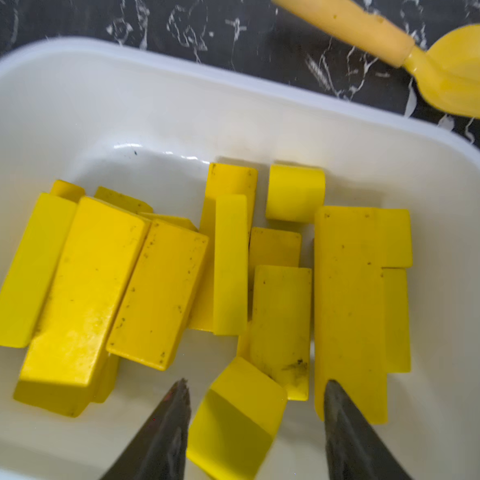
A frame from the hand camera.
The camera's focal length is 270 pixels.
How far does the camera sit from the tub at column 48, row 98?
Options: 7.4 in | 10.9 in | 5.0 in | 16.2 in
5.0 in
Does the direction the gripper faces take it within 2 in of the tub at column 48, row 98?
Options: Yes | No
No
